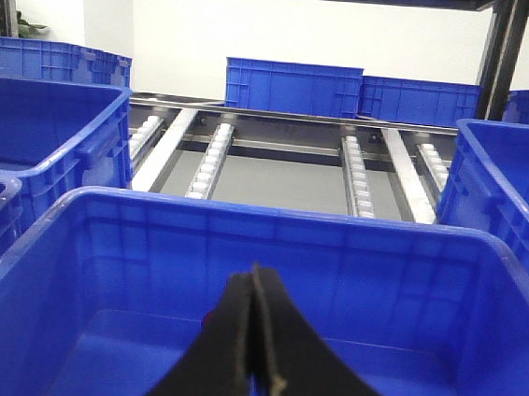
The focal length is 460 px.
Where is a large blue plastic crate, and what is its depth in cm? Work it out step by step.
Location: (314, 90)
Opposite edges: (226, 82), (358, 93)
Apparent size = √((358 − 226)² + (93 − 82)²) = 132 px
Physical size ≈ 39.6 cm
Depth = focal length × physical size / apparent size = 460 × 39.6 / 132 = 138.0 cm
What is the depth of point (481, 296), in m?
0.43
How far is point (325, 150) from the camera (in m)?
1.07
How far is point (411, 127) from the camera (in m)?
1.05
